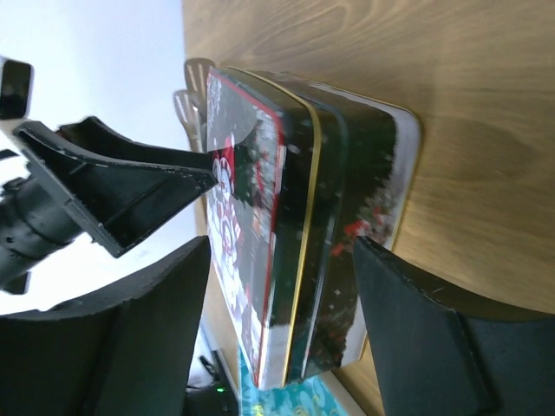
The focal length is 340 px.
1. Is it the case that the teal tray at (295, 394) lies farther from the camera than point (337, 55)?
Yes
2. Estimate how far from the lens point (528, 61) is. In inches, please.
Roughly 4.1 inches
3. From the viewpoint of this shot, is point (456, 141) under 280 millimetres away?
Yes
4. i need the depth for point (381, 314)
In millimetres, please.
Roughly 109 millimetres
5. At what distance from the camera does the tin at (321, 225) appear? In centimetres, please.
Roughly 15.7 centimetres
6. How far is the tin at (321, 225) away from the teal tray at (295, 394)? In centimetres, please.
Roughly 23.7 centimetres
